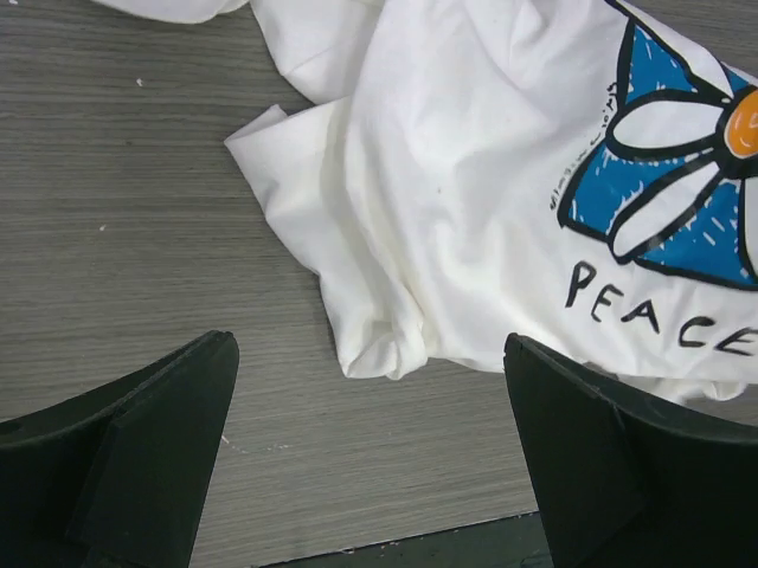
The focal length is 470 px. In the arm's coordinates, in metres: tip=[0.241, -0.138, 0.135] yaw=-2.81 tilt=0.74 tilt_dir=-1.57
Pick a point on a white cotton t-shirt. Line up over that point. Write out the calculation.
White cotton t-shirt: pixel (535, 166)
Spot straight below the gripper: (311, 281)
Gap right in the picture: about 0.117 m
Gap up in the picture: about 0.064 m
Picture right, in the arm's axes = (cos(yaw), sin(yaw)) = (cos(-2.81), sin(-2.81)) = (-0.946, -0.326)
Picture up, in the arm's axes = (-sin(yaw), cos(yaw)) = (0.326, -0.946)
Move = gap right * picture right + gap up * picture up = 0.117 * (-0.946, -0.326) + 0.064 * (0.326, -0.946) = (-0.090, -0.099) m
Goal = tip + move = (0.241, -0.138) + (-0.090, -0.099) = (0.151, -0.237) m
Length of the move = sqrt((-0.090)^2 + (-0.099)^2) = 0.134 m
Lined up before moving (within 0.02 m)? 0.134 >= 0.02, so no
